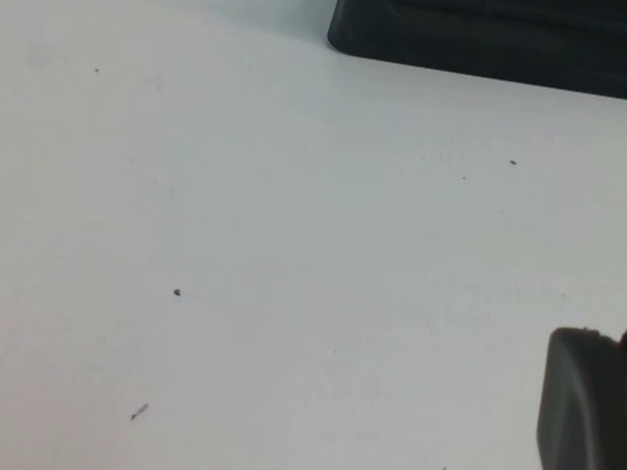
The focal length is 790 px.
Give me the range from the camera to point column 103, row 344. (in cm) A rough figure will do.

approx. 28 centimetres

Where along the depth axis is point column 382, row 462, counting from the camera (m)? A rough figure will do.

approx. 0.25 metres

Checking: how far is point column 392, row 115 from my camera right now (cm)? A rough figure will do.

approx. 38 centimetres

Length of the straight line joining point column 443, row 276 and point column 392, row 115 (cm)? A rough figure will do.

approx. 10 centimetres

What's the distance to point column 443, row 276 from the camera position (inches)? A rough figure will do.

approx. 12 inches

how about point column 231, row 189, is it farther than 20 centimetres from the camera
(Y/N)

Y

